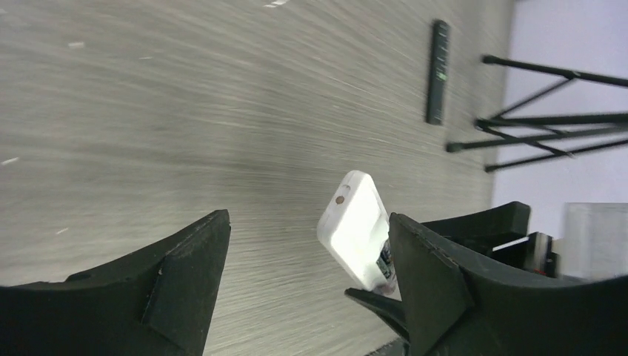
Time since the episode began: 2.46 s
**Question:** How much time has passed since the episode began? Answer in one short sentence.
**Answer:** 2.46 s have passed since the episode began.

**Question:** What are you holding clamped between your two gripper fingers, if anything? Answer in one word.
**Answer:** Nothing

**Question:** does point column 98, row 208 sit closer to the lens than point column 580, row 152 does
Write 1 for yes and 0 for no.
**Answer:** 1

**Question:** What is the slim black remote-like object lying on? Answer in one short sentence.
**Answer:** The slim black remote-like object is lying on the wood-grain surface.

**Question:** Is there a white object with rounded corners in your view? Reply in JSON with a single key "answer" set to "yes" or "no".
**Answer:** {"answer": "yes"}

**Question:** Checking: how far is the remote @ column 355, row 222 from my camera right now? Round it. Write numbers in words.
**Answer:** Eighteen centimetres

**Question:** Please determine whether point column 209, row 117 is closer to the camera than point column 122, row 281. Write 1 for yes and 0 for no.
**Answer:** 0

